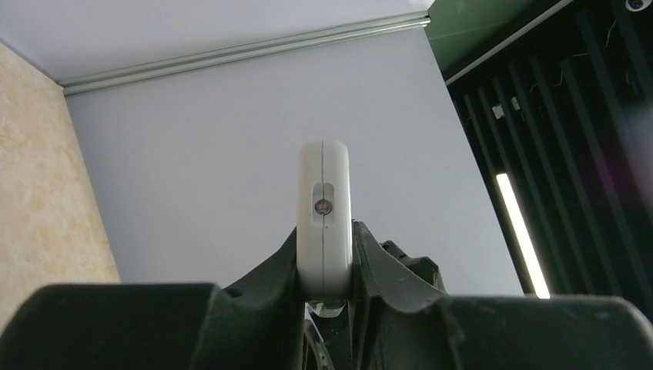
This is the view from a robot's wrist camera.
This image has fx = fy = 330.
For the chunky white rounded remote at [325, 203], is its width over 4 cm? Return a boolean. False
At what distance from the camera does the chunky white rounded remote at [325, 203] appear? I'd estimate 10.4 cm.
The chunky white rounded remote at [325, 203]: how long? My estimate is 5.1 cm.
